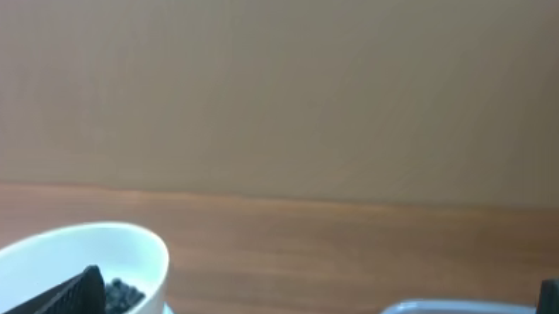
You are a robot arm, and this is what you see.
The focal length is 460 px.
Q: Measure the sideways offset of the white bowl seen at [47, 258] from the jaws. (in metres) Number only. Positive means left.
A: 0.260
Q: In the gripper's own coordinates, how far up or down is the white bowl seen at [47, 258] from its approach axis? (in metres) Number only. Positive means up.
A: -0.209
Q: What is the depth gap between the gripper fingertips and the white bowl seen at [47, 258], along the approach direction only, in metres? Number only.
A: 0.259
